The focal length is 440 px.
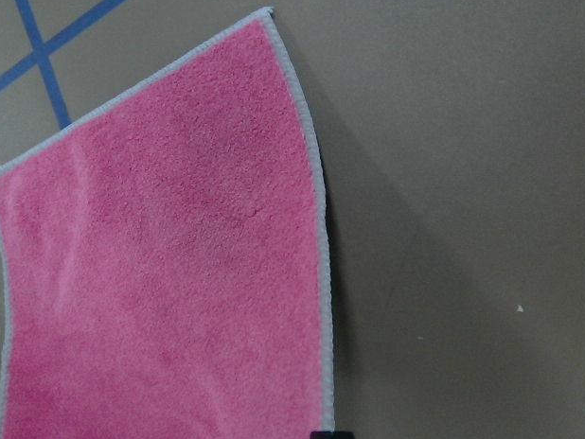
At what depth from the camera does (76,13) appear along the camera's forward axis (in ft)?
0.966

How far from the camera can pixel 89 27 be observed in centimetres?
29.1

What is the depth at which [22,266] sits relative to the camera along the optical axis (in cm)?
30.5

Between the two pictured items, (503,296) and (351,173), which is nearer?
(503,296)

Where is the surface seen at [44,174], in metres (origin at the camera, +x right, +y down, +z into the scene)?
(-0.168, -0.030, 0.296)

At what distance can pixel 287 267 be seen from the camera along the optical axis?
0.777 ft

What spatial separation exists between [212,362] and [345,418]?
78mm

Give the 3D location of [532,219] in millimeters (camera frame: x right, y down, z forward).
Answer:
(115, 0, 208)

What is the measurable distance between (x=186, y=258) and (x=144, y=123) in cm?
8.9

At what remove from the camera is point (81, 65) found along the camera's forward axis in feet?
0.958

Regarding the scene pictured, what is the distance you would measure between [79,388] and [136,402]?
47 mm

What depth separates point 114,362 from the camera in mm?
270

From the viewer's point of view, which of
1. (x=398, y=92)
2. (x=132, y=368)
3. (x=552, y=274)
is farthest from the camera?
(x=132, y=368)

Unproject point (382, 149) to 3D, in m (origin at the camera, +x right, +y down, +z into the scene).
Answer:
(0.048, -0.037, 0.231)

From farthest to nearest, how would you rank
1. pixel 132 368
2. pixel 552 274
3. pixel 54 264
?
pixel 54 264
pixel 132 368
pixel 552 274

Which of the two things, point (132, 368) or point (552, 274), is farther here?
point (132, 368)

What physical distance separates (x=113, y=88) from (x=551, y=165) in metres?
0.258

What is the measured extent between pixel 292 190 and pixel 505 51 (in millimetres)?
127

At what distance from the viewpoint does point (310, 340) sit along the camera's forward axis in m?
0.223

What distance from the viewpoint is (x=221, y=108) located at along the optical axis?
254 millimetres

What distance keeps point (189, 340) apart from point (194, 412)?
0.131ft

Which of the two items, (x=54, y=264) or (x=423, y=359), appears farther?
(x=54, y=264)

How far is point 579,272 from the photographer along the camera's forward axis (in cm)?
20.2
